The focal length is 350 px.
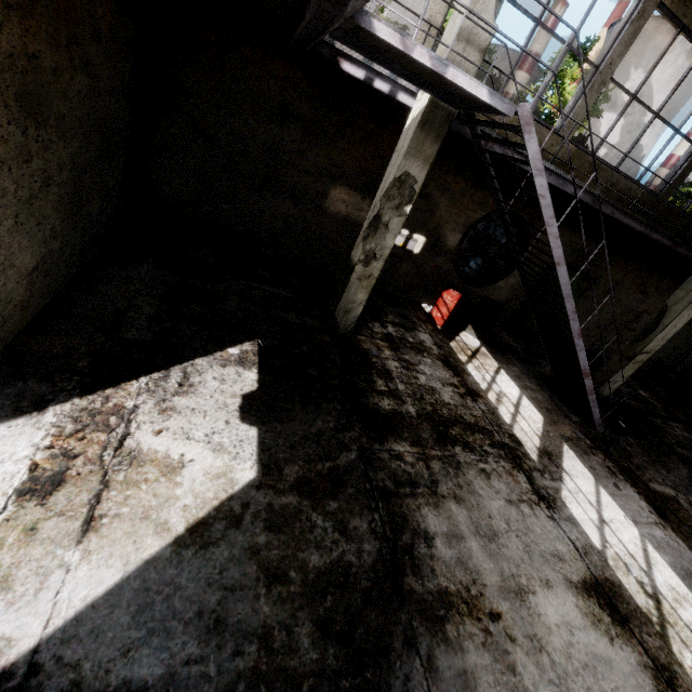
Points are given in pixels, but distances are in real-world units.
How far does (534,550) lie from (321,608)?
9.58ft

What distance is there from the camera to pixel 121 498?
2979mm

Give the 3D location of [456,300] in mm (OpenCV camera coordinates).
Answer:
(2825, -1171, 8820)

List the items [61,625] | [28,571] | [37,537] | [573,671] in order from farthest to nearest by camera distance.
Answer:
[573,671] → [37,537] → [28,571] → [61,625]

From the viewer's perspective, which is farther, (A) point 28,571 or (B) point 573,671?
(B) point 573,671

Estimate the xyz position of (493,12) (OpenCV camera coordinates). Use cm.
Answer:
(181, -408, 423)

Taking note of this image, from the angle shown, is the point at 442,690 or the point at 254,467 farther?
the point at 254,467

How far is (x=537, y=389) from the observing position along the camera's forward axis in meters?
8.37

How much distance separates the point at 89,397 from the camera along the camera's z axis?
3625 mm

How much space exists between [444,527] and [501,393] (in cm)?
419

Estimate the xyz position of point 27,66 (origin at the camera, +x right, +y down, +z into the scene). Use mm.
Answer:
(-2862, -2512, 3109)

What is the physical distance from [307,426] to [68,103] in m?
4.66

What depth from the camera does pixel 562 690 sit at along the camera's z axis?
10.2 ft

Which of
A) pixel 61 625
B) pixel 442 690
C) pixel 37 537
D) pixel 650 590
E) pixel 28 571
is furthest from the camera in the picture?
pixel 650 590

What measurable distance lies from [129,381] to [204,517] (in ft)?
6.17

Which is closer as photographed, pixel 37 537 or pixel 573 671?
pixel 37 537

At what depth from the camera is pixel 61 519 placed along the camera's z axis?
270 cm

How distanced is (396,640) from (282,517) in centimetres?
140

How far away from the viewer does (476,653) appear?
10.1 feet

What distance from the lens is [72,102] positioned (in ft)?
13.1

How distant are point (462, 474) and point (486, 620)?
178 centimetres

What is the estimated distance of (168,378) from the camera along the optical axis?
13.9 ft

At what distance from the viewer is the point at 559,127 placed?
26.7 feet
